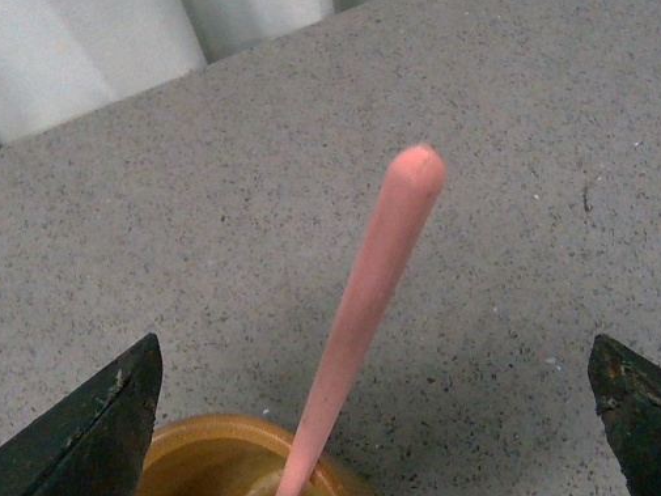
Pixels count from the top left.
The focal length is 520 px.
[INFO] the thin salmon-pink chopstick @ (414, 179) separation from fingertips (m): 0.041
